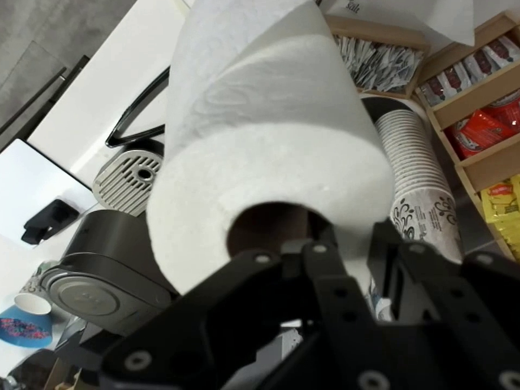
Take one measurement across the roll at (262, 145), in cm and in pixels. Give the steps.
Actual size ≈ 7.8 cm
Endpoints: (165, 145), (382, 147)
Apparent size = √((382 - 165)² + (147 - 145)²) = 217 px
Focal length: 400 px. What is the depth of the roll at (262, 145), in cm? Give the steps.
Distance from the camera = focal length · actual size / apparent size = 400 · 7.8 / 217 = 14.4 cm
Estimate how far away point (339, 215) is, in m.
0.150
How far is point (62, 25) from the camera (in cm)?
145.7
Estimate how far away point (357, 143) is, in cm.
13.6
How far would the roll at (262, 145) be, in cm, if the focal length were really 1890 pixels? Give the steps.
Distance from the camera = focal length · actual size / apparent size = 1890 · 7.8 / 217 = 67.9 cm
